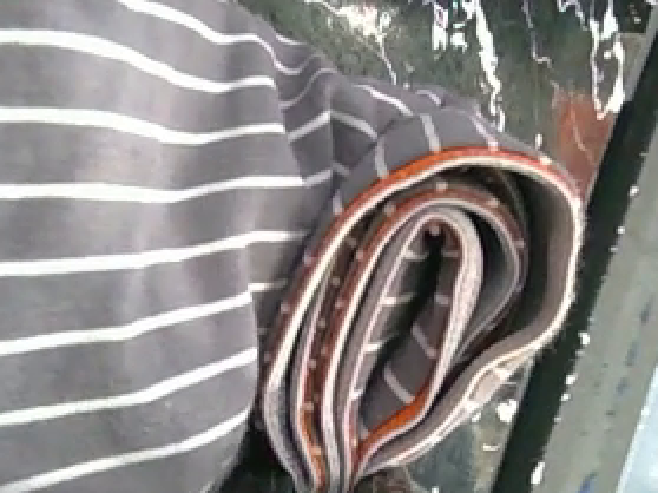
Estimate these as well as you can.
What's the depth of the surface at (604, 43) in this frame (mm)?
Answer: 269mm
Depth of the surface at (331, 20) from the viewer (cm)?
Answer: 14.8cm
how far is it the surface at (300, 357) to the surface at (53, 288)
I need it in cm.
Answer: 3.7cm
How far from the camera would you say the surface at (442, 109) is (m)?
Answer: 0.129m
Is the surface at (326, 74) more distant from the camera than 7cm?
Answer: Yes
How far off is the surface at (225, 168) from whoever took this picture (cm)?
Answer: 11.0cm
